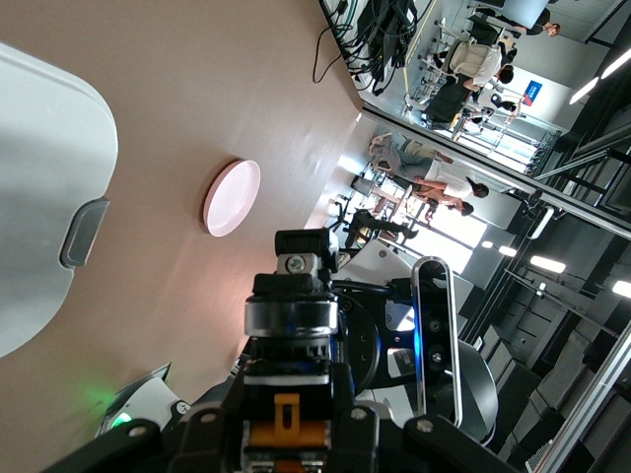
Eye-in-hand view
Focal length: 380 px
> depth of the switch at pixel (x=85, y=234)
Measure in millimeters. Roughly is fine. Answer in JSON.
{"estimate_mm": 322}
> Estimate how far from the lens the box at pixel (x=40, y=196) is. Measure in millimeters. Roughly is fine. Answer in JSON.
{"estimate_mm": 273}
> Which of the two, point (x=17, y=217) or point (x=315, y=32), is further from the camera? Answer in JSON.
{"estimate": "point (x=315, y=32)"}
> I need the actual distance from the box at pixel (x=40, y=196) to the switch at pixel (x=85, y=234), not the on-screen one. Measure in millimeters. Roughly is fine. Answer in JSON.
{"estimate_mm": 56}
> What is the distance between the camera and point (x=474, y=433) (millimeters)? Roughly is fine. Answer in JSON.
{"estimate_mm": 374}
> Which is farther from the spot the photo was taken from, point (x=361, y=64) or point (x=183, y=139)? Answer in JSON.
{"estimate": "point (x=361, y=64)"}
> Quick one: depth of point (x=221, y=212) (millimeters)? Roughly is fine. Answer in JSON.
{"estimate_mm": 837}
